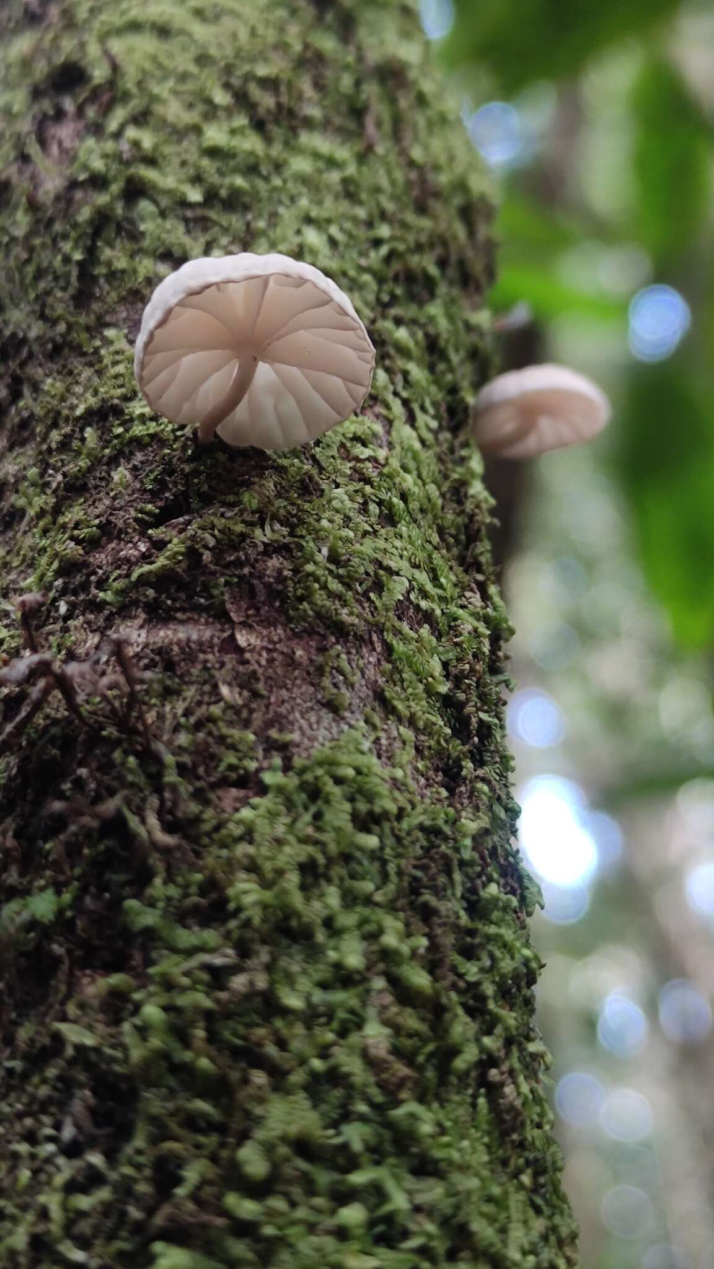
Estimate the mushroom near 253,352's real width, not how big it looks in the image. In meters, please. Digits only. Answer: 0.018
